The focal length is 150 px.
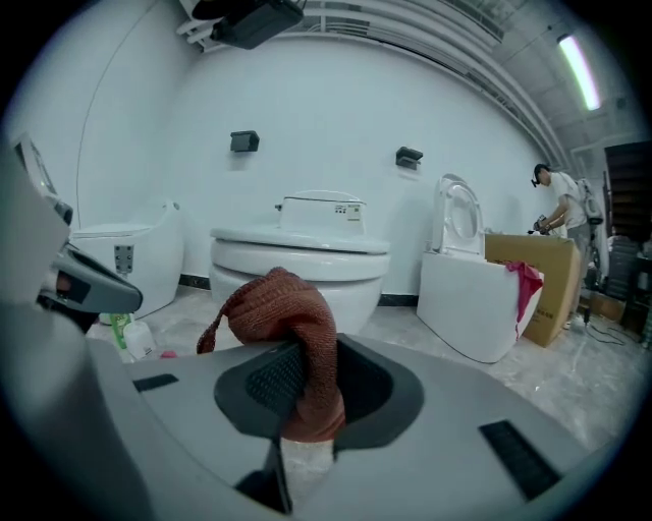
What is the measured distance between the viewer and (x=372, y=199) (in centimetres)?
94.8

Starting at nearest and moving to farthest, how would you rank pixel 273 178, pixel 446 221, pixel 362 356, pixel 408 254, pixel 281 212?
pixel 362 356 → pixel 281 212 → pixel 446 221 → pixel 273 178 → pixel 408 254

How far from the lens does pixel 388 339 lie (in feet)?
2.145

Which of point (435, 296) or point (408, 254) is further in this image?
point (408, 254)

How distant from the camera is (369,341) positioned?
8.5 centimetres

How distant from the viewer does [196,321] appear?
59.1 centimetres

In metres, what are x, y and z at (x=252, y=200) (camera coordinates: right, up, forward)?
(-0.481, 0.375, 0.913)

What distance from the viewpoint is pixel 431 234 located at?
39.07 inches

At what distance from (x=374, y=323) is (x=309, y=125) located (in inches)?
52.73

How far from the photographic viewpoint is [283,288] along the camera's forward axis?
94mm

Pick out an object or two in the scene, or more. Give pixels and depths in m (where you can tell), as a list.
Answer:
- white toilet (302, 261)
- cardboard box (545, 267)
- reddish-brown knitted cloth (288, 321): 0.087 m

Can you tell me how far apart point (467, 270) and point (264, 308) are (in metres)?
0.789

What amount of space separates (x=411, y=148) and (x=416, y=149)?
0.113 metres

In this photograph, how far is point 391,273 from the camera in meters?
1.017

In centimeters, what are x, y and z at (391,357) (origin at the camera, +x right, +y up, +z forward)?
(3.2, -4.9, 6.4)

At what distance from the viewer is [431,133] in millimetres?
885

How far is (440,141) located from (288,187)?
127.8 cm

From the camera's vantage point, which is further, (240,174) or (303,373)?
(240,174)
